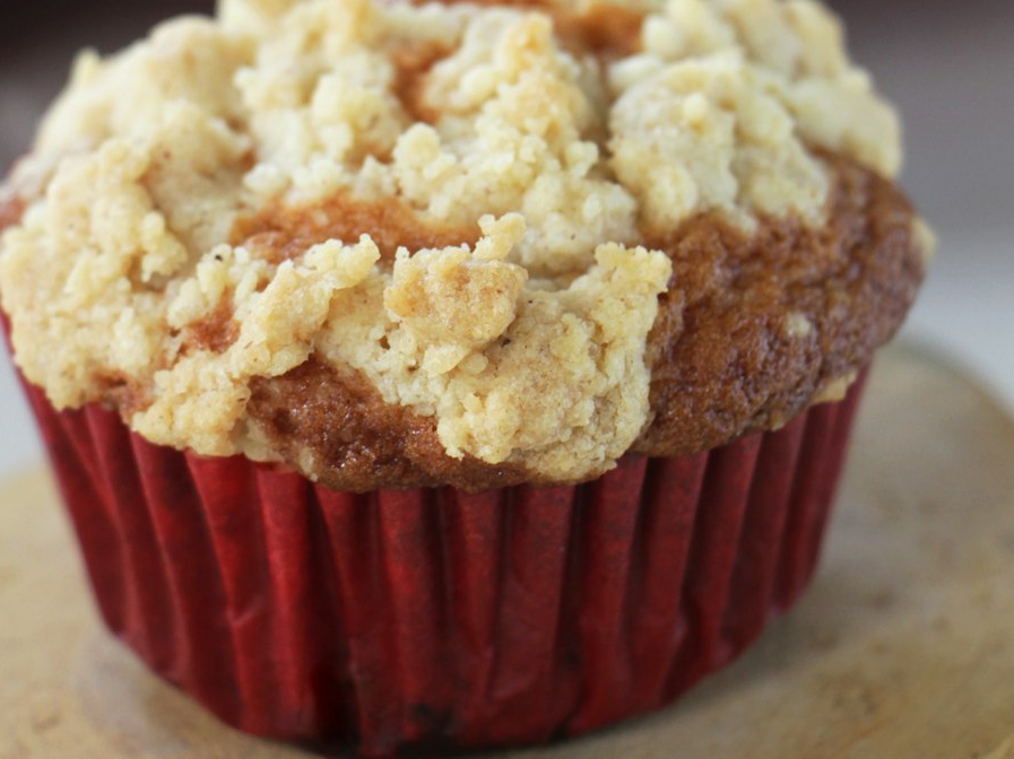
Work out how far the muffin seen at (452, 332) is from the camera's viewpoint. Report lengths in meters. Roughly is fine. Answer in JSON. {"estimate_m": 0.23}
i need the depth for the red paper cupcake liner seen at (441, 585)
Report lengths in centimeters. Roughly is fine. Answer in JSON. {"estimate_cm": 25}
